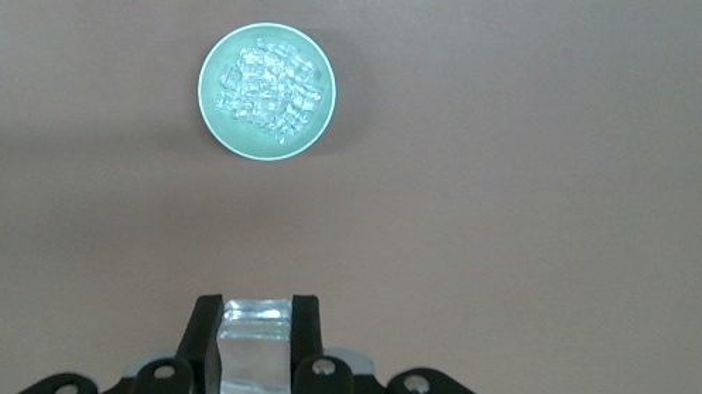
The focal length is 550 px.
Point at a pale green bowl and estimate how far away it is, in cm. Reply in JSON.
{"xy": [212, 117], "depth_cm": 55.5}
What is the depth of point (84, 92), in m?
0.593
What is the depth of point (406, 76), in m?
0.578
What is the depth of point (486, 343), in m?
0.622
